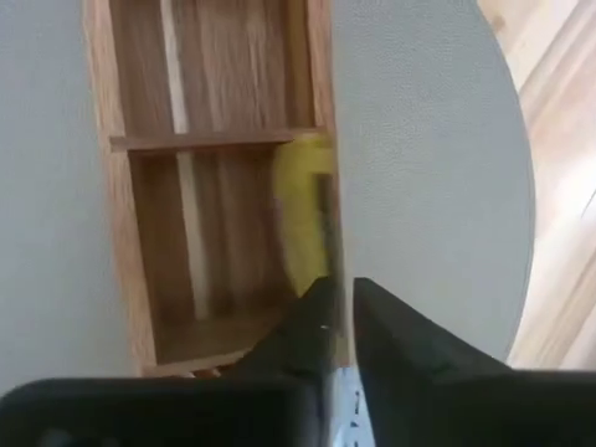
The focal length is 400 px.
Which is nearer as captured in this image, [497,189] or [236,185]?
[236,185]

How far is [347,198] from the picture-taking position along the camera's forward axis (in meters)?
0.20

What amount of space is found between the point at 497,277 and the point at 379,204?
9.0cm

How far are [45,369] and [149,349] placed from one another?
72 mm

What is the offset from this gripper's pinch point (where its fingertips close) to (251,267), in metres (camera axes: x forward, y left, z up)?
(0.073, 0.035, -0.001)

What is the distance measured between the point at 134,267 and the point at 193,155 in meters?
0.06

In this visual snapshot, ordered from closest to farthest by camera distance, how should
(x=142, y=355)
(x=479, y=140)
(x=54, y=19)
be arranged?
1. (x=142, y=355)
2. (x=54, y=19)
3. (x=479, y=140)

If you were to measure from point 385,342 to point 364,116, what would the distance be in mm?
143

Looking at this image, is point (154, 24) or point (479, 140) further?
point (479, 140)

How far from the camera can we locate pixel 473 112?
21.5 cm

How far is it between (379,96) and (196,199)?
10.2cm

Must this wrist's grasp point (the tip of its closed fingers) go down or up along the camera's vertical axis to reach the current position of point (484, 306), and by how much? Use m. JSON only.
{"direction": "down", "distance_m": 0.029}

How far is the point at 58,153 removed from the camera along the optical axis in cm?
16.4

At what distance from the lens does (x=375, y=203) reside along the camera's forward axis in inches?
8.08

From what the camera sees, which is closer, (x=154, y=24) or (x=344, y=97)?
(x=154, y=24)

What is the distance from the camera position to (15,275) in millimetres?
165

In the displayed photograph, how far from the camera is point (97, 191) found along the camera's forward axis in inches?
6.67

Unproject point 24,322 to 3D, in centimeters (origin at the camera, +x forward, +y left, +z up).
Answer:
(16.8, 11.3, -4.1)

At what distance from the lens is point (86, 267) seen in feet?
0.56

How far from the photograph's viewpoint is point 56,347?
172 mm

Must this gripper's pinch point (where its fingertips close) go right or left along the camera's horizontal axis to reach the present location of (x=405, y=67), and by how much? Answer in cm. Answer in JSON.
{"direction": "right", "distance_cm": 4.0}

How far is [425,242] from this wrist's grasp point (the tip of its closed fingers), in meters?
0.12

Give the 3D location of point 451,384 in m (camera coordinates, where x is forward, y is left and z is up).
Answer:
(0.055, -0.021, -0.022)

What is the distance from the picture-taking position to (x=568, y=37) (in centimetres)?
22.8

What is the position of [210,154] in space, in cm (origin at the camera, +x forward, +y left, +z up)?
(17.1, 3.7, 2.9)

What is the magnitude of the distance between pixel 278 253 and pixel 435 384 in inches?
5.12

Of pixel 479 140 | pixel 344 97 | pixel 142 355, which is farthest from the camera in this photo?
pixel 479 140
